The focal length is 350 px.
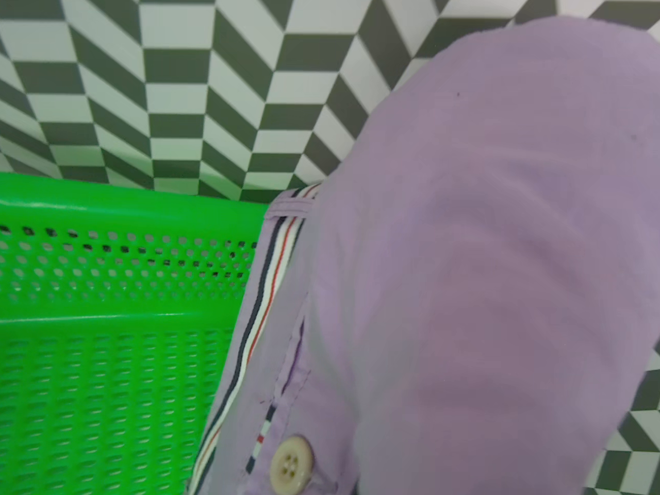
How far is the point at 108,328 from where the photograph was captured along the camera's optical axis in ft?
0.90

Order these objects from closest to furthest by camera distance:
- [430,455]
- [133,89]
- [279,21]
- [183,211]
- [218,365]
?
[430,455], [279,21], [133,89], [183,211], [218,365]

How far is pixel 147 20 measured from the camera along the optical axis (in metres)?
0.16

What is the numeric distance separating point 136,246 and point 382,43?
0.19 metres

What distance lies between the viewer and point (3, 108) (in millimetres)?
219

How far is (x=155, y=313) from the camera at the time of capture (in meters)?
0.29

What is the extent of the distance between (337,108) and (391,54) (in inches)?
1.68

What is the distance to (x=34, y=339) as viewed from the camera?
0.26 meters

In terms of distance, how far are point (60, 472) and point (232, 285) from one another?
13.6 centimetres

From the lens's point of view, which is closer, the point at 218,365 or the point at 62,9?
the point at 62,9

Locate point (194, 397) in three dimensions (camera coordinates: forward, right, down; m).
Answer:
(0.278, -0.095, 0.102)

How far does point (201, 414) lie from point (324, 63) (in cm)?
24.0

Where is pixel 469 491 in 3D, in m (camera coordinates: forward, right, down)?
(0.063, 0.027, 0.043)

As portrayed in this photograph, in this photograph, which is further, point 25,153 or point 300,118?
point 25,153

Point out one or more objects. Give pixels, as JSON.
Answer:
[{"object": "pale button", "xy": [290, 464]}]

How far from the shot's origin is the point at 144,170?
253 millimetres

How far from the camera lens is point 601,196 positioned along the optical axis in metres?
0.08

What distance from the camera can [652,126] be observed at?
0.09 meters
